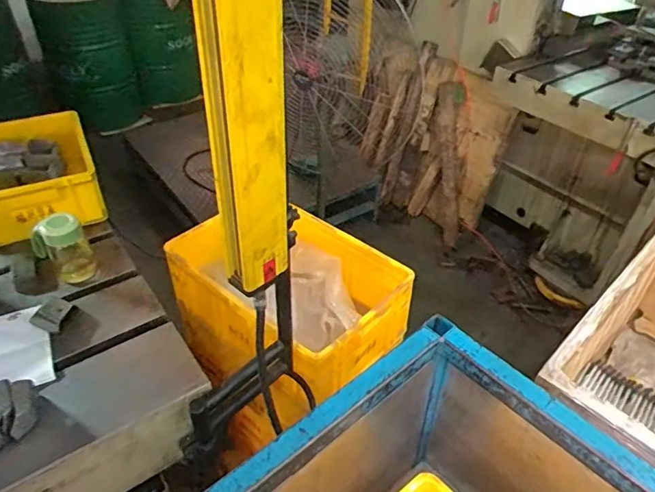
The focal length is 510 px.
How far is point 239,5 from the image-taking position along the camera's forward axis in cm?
43.7

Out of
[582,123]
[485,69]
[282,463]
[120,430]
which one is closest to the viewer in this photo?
[282,463]

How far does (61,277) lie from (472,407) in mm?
834

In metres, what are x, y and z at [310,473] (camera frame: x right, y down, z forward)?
(-0.025, 0.334, 0.749)

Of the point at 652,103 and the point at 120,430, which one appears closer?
the point at 120,430

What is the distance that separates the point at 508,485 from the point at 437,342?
343 millimetres

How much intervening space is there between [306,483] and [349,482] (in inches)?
4.66

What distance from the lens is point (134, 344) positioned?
2.929 feet

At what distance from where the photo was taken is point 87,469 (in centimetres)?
76.2

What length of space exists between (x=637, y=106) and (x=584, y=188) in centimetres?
44.4

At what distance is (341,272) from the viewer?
1.269 m

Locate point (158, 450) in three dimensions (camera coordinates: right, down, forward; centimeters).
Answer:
(-27.7, 33.5, 83.8)

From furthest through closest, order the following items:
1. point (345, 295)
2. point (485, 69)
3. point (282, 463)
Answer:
point (485, 69) → point (345, 295) → point (282, 463)

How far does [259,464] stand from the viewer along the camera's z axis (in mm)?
649

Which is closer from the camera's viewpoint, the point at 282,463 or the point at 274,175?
the point at 274,175

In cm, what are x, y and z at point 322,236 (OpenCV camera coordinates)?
(-1.2, -2.3, 128.2)

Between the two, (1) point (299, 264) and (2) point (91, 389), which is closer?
(2) point (91, 389)

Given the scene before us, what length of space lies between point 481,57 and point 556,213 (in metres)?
0.897

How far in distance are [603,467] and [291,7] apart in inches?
55.09

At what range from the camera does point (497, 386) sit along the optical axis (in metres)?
0.769

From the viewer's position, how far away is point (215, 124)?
529 millimetres

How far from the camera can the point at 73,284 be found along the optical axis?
1.018 meters

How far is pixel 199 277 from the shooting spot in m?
1.107
